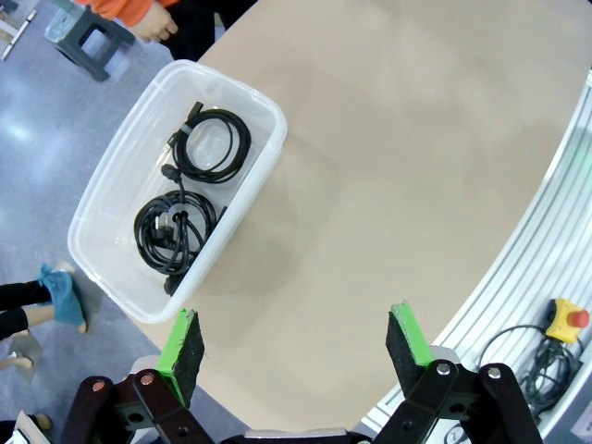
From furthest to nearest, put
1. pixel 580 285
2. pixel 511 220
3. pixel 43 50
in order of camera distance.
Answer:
pixel 43 50
pixel 580 285
pixel 511 220

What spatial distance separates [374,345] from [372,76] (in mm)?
421

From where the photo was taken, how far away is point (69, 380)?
58.83 inches

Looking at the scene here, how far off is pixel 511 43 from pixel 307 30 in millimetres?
386

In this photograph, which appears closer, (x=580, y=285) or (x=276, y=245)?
(x=276, y=245)

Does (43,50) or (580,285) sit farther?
(43,50)

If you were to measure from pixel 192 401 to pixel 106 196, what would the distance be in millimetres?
1272

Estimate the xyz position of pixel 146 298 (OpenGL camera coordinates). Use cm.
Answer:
(-21.6, -10.2, -44.9)

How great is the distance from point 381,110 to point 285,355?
40.6cm

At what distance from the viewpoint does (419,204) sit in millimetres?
475

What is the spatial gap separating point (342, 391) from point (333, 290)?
161mm

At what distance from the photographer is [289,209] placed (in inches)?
19.65

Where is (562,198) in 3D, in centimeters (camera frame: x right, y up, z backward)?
(59.1, 6.6, -57.2)

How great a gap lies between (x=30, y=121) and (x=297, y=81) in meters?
2.183

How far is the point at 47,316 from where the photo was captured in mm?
1296

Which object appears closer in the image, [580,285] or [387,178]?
[387,178]

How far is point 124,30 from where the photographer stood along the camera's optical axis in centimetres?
149.3

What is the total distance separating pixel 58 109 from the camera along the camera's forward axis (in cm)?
164.0

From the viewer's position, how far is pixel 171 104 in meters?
0.454

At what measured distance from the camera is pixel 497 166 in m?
0.462

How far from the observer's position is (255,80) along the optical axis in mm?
520

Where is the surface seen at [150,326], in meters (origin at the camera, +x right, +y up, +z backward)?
(-0.245, -0.165, -0.515)

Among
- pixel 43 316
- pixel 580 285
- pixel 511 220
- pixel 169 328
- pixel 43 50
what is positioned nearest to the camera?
pixel 511 220
